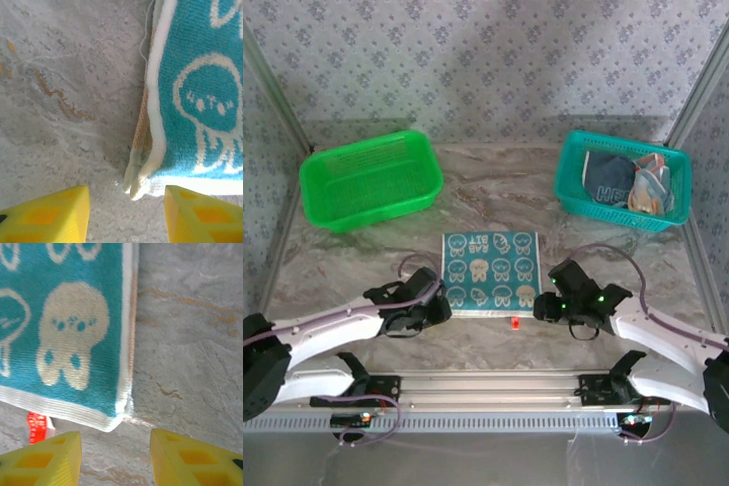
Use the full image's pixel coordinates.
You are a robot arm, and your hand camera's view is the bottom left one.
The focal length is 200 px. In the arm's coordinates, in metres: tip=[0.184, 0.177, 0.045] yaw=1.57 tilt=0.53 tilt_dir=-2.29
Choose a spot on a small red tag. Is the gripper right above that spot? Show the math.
Small red tag: at (37, 426)
Going straight down, the gripper lands at: (136, 416)
Error right in the image ≈ -0.070 m
Error up in the image ≈ -0.013 m
Image right, in the arm's axes = (cos(yaw), sin(yaw)) = (cos(1.57), sin(1.57)) = (0.001, 1.000)
Image up, in the arm's axes = (-sin(yaw), cos(yaw)) = (-1.000, 0.001)
Move = error right * image right + error up * image up = -0.070 * (0.001, 1.000) + (-0.013) * (-1.000, 0.001) = (0.013, -0.070) m
Target = tip + move = (0.184, 0.177) + (0.013, -0.070) = (0.197, 0.107) m
Distance to move = sqrt(0.013^2 + (-0.070)^2) = 0.071 m
Lined up (within 0.02 m)? 0.071 >= 0.02, so no
